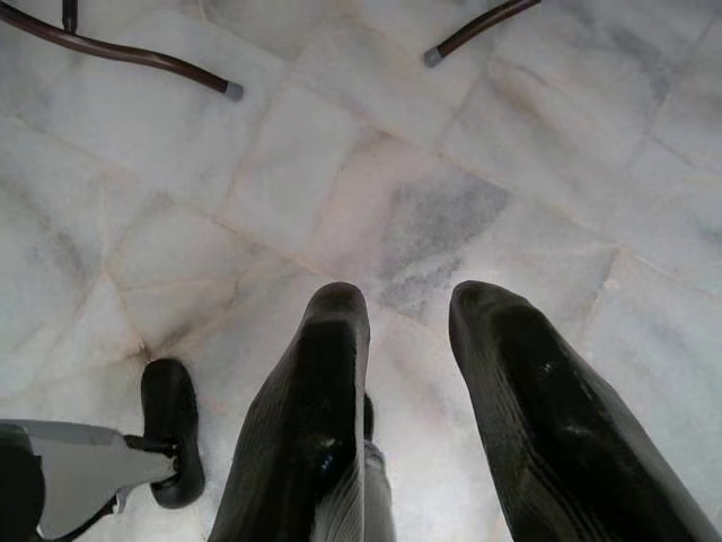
<question>Please report the distance between the lens and point column 665, row 180.
A) 2.481 m
B) 1.331 m
C) 0.714 m
D) 0.383 m</question>
<answer>C)</answer>
<question>What distance separates point column 504, row 487 from the camera?
A) 0.074 m
B) 0.023 m
C) 0.041 m
D) 0.132 m</question>
<answer>A)</answer>
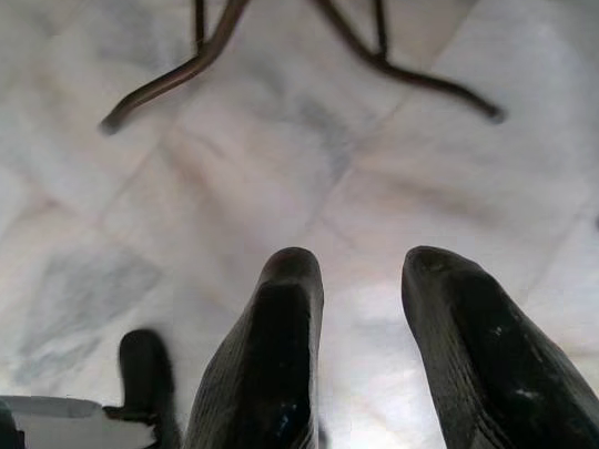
<question>Please report the distance between the lens and point column 33, row 58.
A) 0.878 m
B) 1.294 m
C) 2.808 m
D) 1.906 m</question>
<answer>A)</answer>
<question>What distance separates point column 415, row 2 from the camera?
A) 0.825 m
B) 3.566 m
C) 0.397 m
D) 1.715 m</question>
<answer>A)</answer>
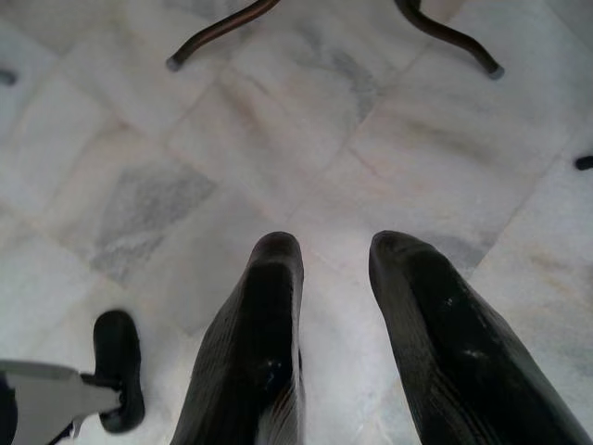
<question>Please report the distance between the lens and point column 322, row 174.
A) 1.332 m
B) 0.692 m
C) 2.561 m
D) 4.926 m</question>
<answer>B)</answer>
<question>What distance separates point column 286, row 158 from the camera?
A) 1.456 m
B) 0.159 m
C) 0.333 m
D) 0.697 m</question>
<answer>D)</answer>
